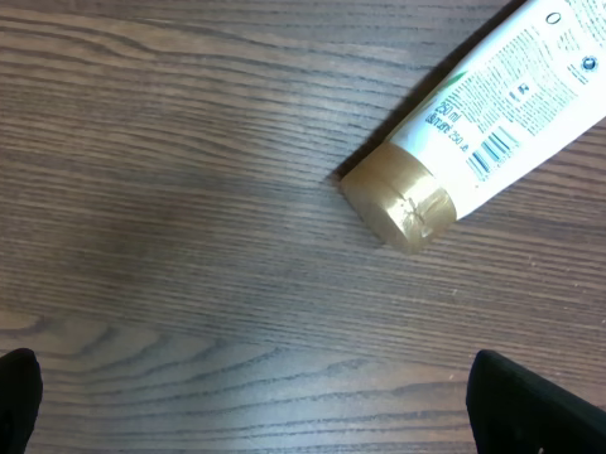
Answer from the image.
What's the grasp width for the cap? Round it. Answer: 5 centimetres
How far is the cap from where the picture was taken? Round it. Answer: 17 centimetres
